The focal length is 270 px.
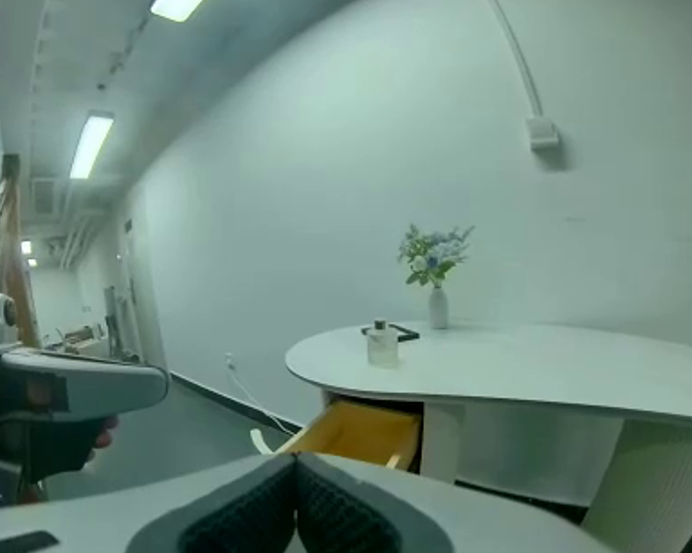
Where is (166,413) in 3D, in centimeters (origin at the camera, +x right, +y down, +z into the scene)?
(-137.9, 104.6, 164.8)

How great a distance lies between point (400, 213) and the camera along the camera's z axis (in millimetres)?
1040

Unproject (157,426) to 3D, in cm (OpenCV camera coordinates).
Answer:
(-133.3, 105.3, 146.5)

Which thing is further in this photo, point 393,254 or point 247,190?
point 247,190

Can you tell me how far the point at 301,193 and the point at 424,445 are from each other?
3.681 ft

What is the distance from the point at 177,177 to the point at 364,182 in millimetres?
1657

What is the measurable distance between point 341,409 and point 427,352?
0.27 m

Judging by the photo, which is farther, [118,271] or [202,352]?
[118,271]

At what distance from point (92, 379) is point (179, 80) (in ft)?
8.30

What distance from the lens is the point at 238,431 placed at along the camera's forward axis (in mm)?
1487

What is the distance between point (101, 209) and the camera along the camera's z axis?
9.624 ft

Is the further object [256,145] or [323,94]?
[256,145]

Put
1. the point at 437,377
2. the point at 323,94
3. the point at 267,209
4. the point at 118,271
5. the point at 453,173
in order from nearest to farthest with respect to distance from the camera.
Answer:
the point at 437,377, the point at 453,173, the point at 323,94, the point at 267,209, the point at 118,271

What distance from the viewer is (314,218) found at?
1239mm

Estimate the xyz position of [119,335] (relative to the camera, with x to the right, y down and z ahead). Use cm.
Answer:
(-314.7, 74.6, 294.7)

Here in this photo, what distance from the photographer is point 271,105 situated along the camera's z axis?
1.33m

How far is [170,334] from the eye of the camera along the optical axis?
2205 millimetres

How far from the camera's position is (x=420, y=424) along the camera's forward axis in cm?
56.1

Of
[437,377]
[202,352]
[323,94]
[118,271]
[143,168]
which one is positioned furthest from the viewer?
[118,271]

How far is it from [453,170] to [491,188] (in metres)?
0.14

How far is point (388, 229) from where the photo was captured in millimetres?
1068

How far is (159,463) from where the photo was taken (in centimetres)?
107.3

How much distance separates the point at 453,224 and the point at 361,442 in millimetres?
759
